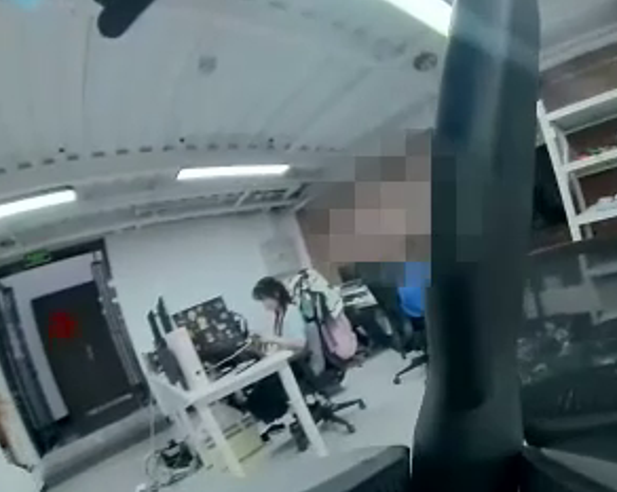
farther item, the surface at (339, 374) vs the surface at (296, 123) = The surface at (296, 123)
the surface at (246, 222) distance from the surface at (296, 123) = 2.41 metres
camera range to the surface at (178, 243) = 5.45 metres
